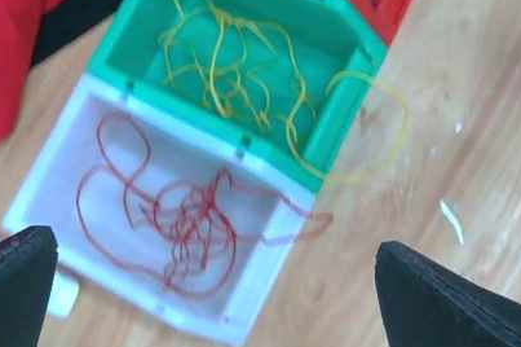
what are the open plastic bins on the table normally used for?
holding and sorting small items

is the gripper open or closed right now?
The gripper is open, with its two dark fingers spread wide apart.

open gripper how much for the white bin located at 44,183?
4.7 inches

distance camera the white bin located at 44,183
15.0 inches

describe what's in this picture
A wrist camera view over a wooden surface shows a green bin holding yellow string-like strands next to a white bin holding a tangle of red ones, with dark gripper fingers at the lower corners.

